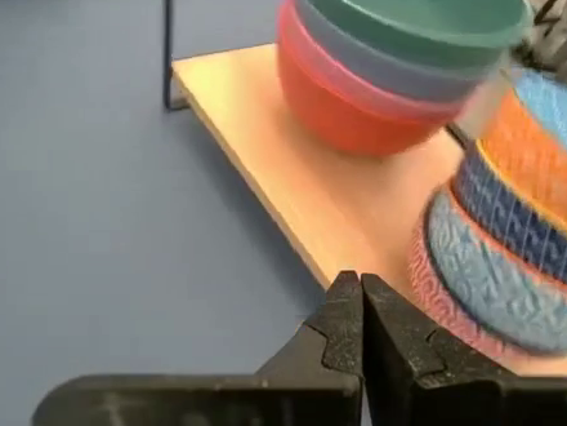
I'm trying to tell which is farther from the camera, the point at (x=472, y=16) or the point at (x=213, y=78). point at (x=213, y=78)
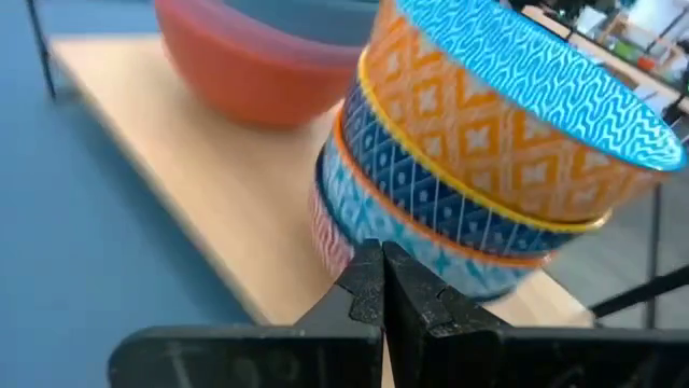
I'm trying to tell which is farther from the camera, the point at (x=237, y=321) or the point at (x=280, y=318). point at (x=237, y=321)
